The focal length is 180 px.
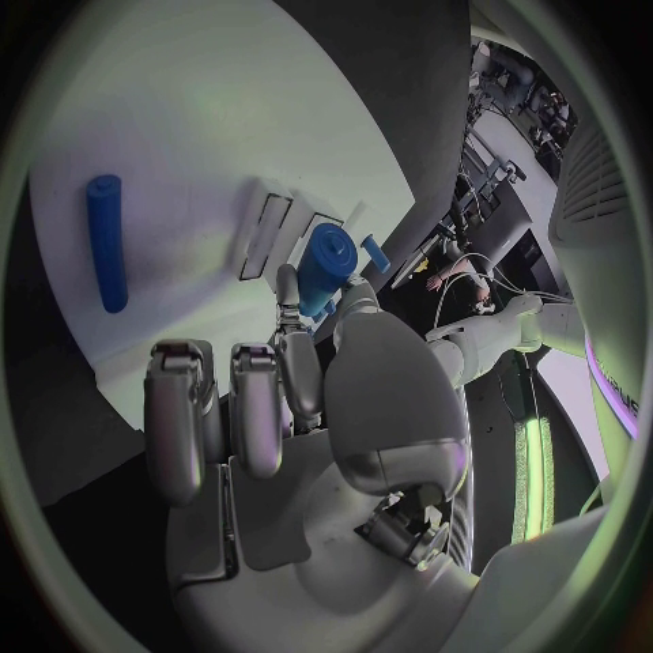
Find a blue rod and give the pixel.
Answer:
(105, 241)

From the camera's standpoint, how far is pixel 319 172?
0.11 m

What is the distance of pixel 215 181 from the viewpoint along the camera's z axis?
0.07m

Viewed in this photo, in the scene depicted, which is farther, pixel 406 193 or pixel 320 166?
pixel 406 193

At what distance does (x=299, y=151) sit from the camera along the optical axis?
0.09 m

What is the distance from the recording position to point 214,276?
0.11 m

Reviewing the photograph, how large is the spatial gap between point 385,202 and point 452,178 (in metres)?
0.28

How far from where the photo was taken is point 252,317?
188 mm

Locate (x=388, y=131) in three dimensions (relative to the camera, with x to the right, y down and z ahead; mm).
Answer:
(54, -126, 111)

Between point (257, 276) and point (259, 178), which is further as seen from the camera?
point (257, 276)

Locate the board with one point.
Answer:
(189,123)

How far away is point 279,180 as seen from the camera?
93 millimetres

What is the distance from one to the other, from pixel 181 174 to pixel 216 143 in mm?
19

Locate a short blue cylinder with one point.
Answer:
(327,263)

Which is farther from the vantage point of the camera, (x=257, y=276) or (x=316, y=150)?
(x=257, y=276)

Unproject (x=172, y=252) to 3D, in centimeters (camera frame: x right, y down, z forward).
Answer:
(-8.0, -3.2, 7.6)

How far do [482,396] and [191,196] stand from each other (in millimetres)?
3331

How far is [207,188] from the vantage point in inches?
2.68

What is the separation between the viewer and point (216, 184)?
0.07 m

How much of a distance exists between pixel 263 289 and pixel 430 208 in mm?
416
